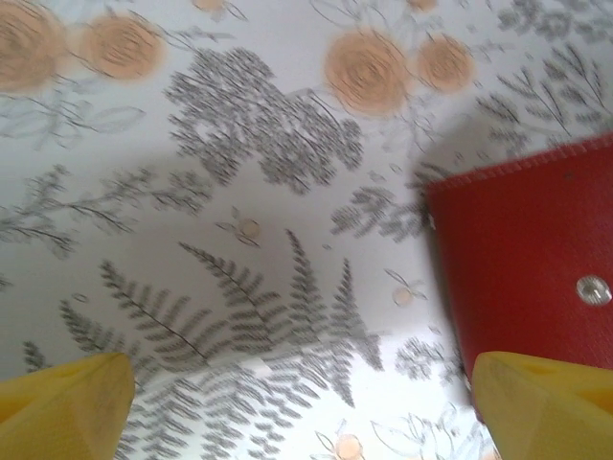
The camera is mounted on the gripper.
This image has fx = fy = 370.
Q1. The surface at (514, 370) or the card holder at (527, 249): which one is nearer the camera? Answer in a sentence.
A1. The surface at (514, 370) is in front.

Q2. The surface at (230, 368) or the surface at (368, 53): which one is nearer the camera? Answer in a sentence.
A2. The surface at (230, 368) is in front.

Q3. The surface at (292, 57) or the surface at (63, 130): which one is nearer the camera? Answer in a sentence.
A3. The surface at (63, 130) is in front.

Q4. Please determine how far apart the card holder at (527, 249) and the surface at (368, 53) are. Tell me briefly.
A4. About 112 millimetres, straight-line.

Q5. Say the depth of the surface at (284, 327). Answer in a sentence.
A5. It's roughly 153 millimetres from the lens.

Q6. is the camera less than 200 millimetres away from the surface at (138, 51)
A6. yes

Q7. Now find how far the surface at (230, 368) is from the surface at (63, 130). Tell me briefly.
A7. Estimated: 113 millimetres.

